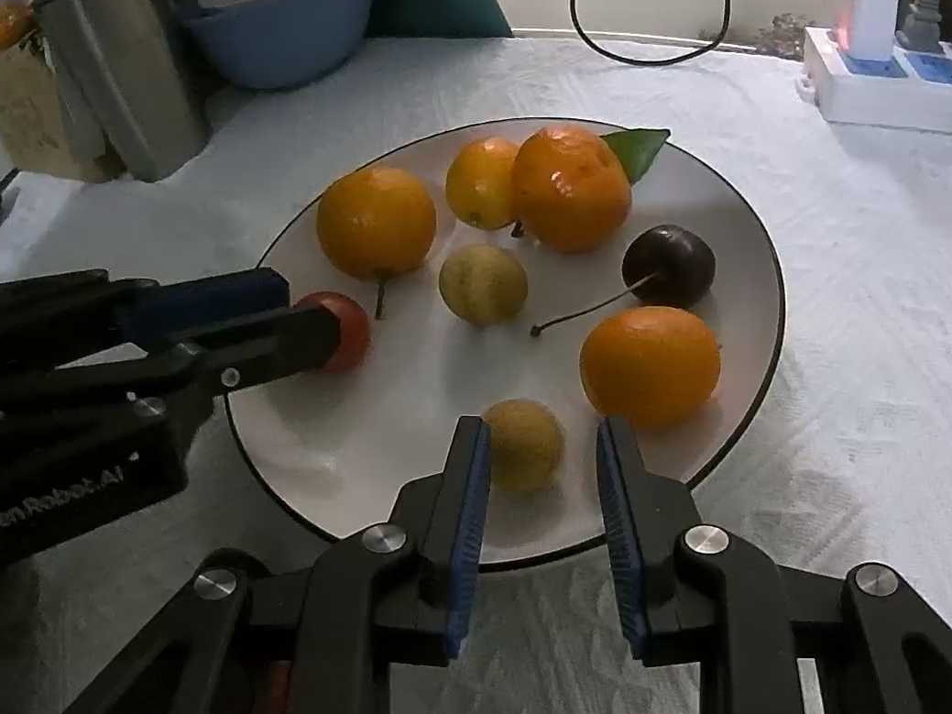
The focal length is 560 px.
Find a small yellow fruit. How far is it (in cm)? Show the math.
Location: (482, 283)
Endpoints: (439, 292), (526, 277)
Size in the image = √((526 − 439)² + (292 − 277)²) = 88 px
Actual size ≈ 2.9 cm
Depth = focal length × actual size ÷ size in the image = 560 × 2.9 ÷ 88 = 18.5 cm
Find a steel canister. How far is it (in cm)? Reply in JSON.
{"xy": [123, 52], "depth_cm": 24.4}
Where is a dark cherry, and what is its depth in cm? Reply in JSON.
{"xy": [668, 265], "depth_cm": 16.7}
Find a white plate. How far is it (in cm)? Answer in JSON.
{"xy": [743, 236], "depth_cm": 17.0}
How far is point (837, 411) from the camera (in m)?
0.150
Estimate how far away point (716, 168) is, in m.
0.238
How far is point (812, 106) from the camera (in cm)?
26.6
